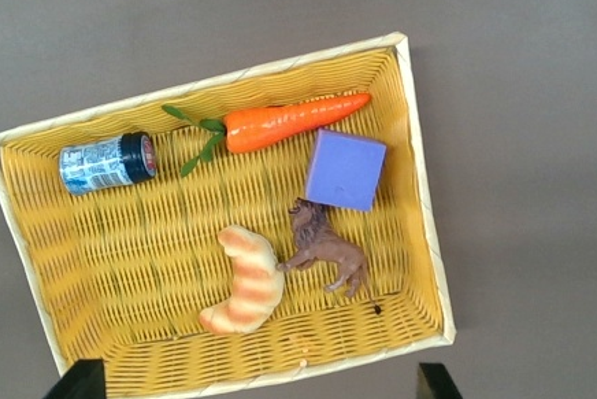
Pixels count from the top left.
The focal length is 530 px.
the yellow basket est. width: 15.0 in
